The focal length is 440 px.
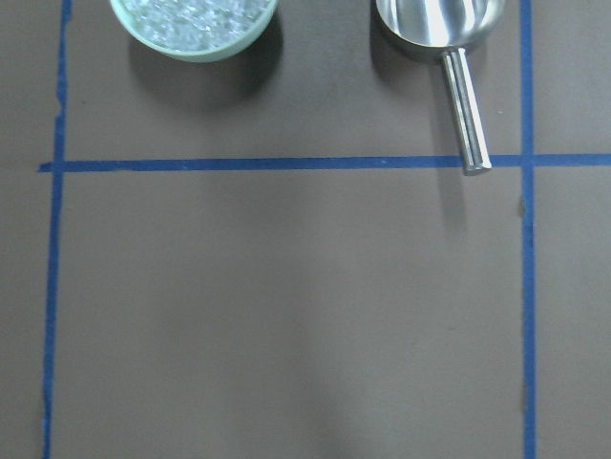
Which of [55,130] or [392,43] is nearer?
[392,43]

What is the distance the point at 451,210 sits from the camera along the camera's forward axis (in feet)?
1.206

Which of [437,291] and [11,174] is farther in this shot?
[11,174]

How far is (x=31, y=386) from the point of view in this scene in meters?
0.380

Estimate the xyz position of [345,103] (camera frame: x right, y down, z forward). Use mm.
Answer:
(33, -106, 376)

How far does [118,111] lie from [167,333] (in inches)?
7.77

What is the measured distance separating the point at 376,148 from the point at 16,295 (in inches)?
13.26

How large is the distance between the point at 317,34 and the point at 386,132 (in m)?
0.103

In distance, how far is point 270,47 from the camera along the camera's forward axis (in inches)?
15.04

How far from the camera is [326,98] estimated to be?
1.238 feet

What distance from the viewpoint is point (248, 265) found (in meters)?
0.375

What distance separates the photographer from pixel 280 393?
368mm

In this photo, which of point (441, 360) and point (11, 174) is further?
point (11, 174)

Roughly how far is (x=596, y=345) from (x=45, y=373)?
1.515 ft

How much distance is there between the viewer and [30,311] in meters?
0.383

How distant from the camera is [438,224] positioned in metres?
0.368

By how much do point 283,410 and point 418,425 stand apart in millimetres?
112

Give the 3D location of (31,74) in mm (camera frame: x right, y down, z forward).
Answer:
(-245, -137, 392)

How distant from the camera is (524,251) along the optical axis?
36.3 cm

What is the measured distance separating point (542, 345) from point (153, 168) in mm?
358

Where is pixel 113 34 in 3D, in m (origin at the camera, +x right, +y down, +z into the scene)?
(-0.171, -0.171, 0.390)
